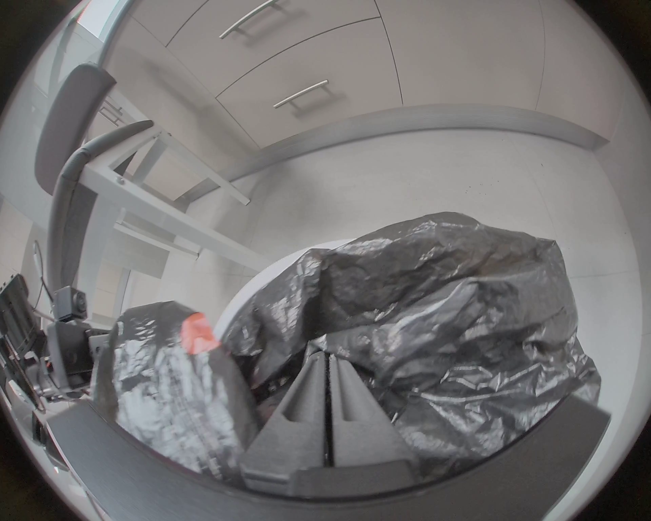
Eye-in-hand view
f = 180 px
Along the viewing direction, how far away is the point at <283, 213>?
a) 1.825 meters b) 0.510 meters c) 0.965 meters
b
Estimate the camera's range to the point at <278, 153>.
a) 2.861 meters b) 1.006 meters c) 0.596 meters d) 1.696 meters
c
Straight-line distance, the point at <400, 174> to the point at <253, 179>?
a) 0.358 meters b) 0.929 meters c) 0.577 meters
c
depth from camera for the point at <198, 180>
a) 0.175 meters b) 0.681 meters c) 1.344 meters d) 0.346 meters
b
